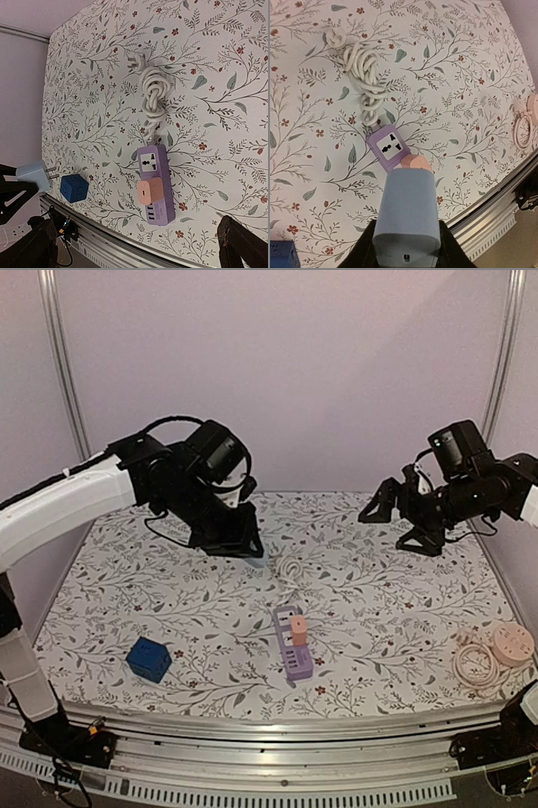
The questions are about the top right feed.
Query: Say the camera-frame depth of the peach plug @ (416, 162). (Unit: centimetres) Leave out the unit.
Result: 27.4
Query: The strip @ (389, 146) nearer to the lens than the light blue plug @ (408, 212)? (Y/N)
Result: N
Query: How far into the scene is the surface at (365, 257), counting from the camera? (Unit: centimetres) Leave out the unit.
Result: 6.2
